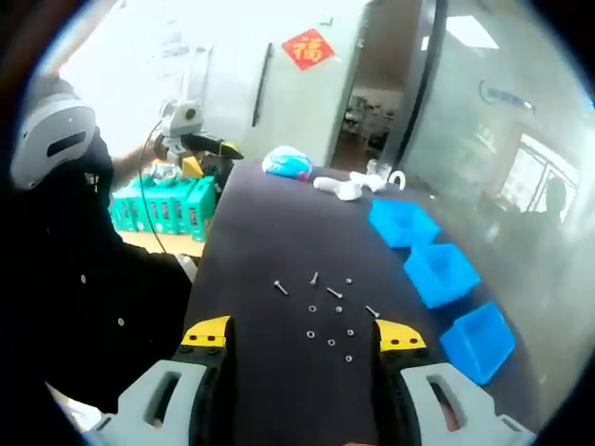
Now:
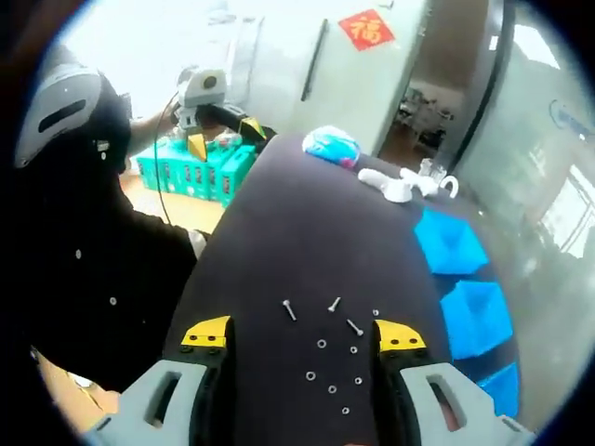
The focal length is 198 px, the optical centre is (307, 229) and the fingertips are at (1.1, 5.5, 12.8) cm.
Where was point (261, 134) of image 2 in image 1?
[240, 153]
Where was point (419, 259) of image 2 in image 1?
[379, 242]
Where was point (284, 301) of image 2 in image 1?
[275, 282]
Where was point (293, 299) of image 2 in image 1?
[281, 281]
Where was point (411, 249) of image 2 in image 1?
[370, 236]
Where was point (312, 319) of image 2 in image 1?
[301, 293]
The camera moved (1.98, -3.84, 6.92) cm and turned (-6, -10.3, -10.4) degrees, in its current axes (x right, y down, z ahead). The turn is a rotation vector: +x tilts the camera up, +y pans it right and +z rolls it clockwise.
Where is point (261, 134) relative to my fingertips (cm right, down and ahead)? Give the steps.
Same point in image 1: (240, 153)
Lens distortion: too large to triangulate
Estimated depth: about 25.8 cm
Right of the camera: about -6.7 cm
Down from the camera: about -13.8 cm
Offset = (right, down, depth) - fingertips = (-6.7, -13.8, 25.8) - (1.1, 5.5, 12.8) = (-7.8, -19.3, 13.0) cm
Between the fingers? no
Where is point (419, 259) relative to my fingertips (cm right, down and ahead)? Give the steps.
Same point in image 1: (379, 242)
Lens distortion: too large to triangulate
Estimated depth: about 31.1 cm
Right of the camera: about 20.1 cm
Down from the camera: about 5.5 cm
Offset = (right, down, depth) - fingertips = (20.1, 5.5, 31.1) - (1.1, 5.5, 12.8) = (19.0, 0.0, 18.3) cm
Between the fingers? no
